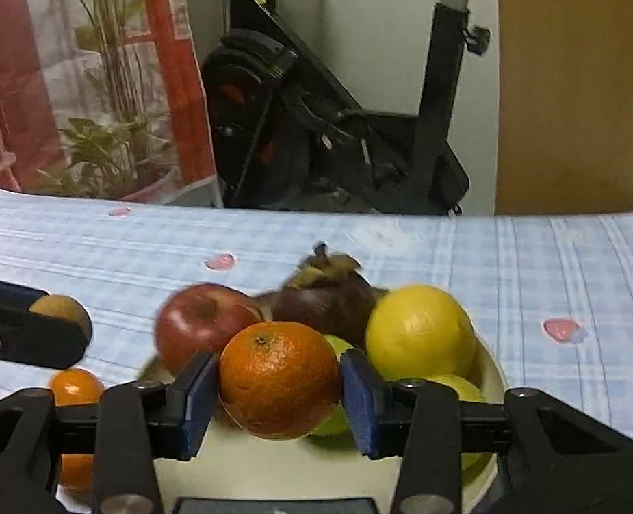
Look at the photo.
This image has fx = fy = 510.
The range from the camera to pixel (x=312, y=205) is 55.3 inches.
Along the camera's viewing axis, pixel (x=68, y=106) is 38.8 inches out.
The estimated depth of pixel (x=186, y=70) from the camera is 45.6 inches.
